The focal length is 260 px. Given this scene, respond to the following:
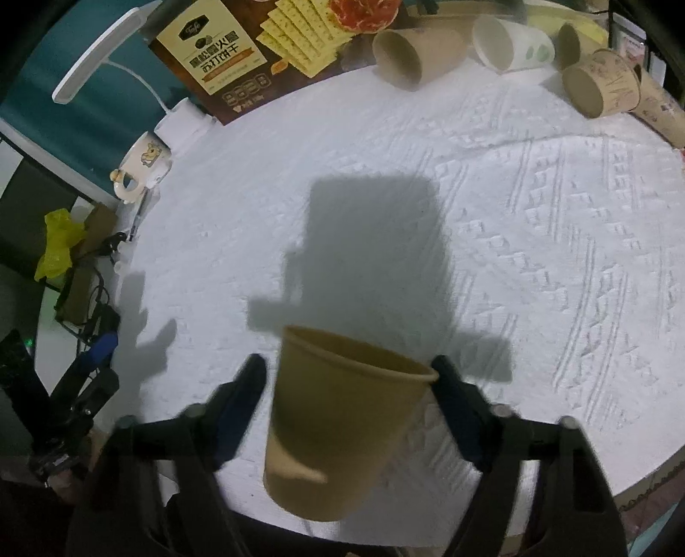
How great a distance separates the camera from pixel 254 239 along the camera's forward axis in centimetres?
21.3

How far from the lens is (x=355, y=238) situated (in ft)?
0.575

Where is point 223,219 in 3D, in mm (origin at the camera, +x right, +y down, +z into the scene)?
(-125, -69, 241)

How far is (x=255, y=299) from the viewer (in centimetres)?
19.0

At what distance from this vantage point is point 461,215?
152mm

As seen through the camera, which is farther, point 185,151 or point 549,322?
point 185,151

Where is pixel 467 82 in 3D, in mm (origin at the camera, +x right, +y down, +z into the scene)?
(126, -213, 190)

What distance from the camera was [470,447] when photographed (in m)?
0.067

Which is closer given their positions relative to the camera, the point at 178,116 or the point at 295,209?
the point at 295,209

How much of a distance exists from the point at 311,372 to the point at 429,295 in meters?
0.089

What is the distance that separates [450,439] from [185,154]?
1.754 feet

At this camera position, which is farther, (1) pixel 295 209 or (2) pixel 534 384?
(1) pixel 295 209

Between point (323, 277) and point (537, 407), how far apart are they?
15.4 cm

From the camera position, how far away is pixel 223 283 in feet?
0.689

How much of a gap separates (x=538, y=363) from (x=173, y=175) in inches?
20.86

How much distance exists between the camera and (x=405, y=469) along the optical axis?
117mm

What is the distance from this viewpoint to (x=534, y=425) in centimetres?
6.2

